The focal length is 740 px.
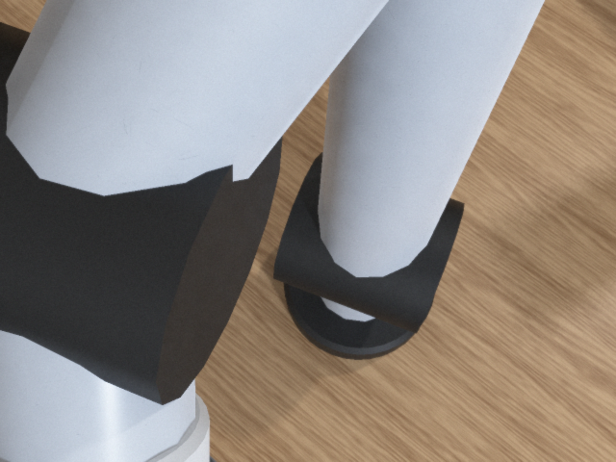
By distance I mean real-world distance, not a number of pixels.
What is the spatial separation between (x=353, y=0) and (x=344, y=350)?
1.314 ft

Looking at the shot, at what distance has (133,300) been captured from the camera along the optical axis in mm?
175

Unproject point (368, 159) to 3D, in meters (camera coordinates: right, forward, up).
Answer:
(0.024, 0.300, 0.029)

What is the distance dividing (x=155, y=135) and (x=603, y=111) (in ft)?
1.782

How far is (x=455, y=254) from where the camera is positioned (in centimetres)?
58.6

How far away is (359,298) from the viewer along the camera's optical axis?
435mm

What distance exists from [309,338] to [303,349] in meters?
0.020

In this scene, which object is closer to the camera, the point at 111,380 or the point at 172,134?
the point at 172,134

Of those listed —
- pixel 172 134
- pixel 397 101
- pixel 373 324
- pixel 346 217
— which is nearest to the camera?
pixel 172 134

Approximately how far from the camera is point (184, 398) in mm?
228

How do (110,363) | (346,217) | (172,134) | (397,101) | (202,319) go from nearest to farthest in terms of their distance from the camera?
(172,134) < (110,363) < (202,319) < (397,101) < (346,217)

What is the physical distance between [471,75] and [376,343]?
0.319m

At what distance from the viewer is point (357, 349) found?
1.738 feet

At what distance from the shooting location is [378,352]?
0.533 meters

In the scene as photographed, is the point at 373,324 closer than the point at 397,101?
No

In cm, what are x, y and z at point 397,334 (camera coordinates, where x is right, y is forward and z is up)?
(6.4, 53.2, -7.4)

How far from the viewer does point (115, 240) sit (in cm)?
17.4

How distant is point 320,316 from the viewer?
536mm

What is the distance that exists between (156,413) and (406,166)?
0.139 metres

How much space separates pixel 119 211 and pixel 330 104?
15.2 cm

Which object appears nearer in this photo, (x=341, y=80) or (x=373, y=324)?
(x=341, y=80)

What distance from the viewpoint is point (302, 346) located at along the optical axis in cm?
56.4

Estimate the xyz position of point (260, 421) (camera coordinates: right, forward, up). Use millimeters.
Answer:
(-35, 548, -140)
